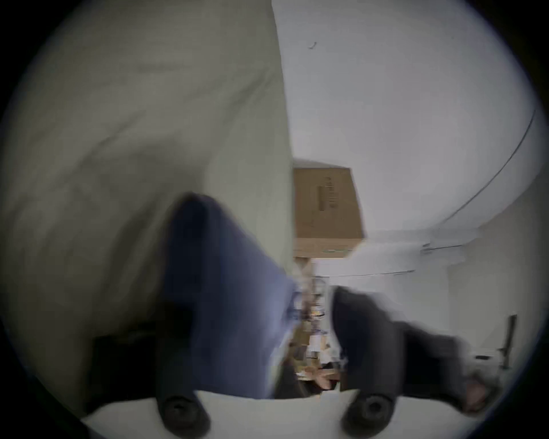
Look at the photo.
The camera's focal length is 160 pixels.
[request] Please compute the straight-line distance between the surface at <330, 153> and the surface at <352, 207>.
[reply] 16.9 inches
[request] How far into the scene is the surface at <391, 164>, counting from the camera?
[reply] 41.4 inches
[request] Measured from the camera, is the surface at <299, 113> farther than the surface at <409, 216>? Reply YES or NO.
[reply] NO
